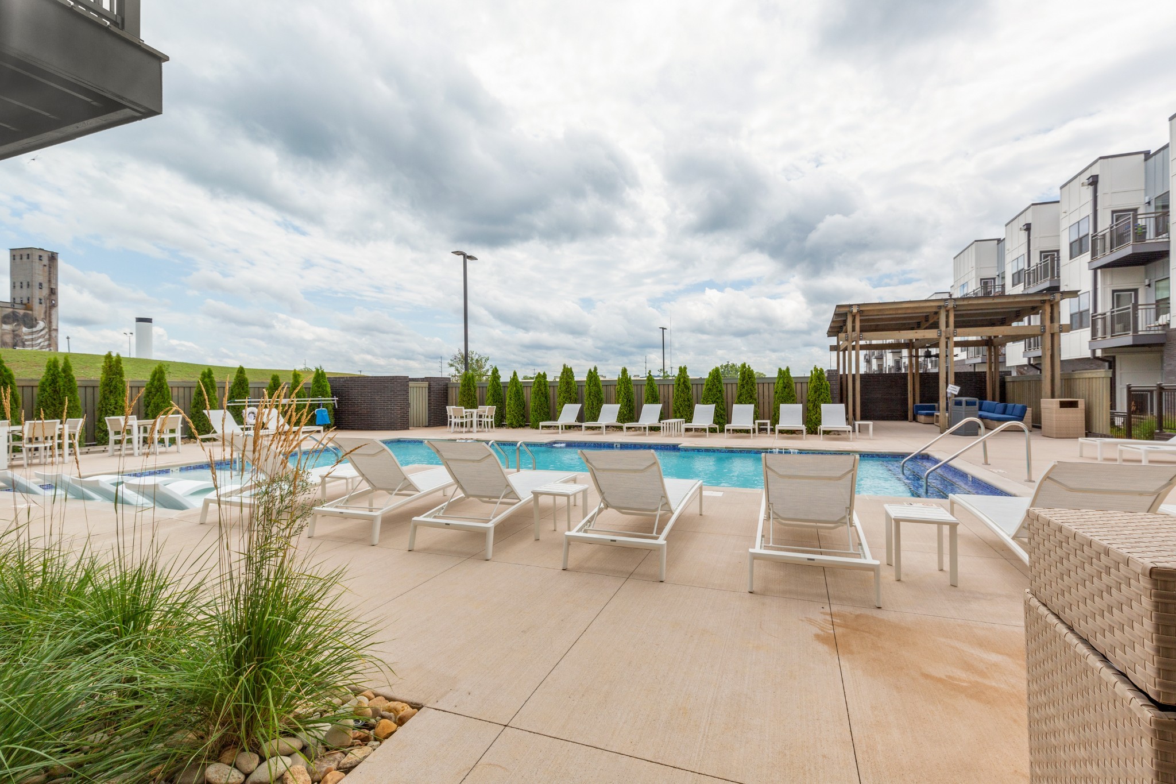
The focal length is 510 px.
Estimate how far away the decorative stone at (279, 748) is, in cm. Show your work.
Opposite edges: (259, 749), (304, 744)
Actual size ≈ 15.3 cm
Size in the image = √((304 - 259)² + (749 - 744)²) = 45 px
Distance = focal length · actual size / size in the image = 510 · 15.3 / 45 = 173.4 cm
